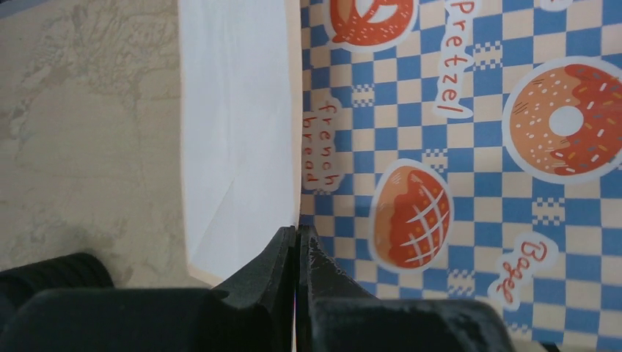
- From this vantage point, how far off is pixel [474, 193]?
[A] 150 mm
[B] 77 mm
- [A] 150 mm
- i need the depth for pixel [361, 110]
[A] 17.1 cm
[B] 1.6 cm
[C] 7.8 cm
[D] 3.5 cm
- [A] 17.1 cm
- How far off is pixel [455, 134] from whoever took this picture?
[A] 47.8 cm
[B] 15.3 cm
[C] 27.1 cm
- [B] 15.3 cm
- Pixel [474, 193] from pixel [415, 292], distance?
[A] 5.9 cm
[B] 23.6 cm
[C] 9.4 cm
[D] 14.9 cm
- [A] 5.9 cm
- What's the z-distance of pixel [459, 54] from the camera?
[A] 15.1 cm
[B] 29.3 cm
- [A] 15.1 cm
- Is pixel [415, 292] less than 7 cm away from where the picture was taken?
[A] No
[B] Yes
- [A] No
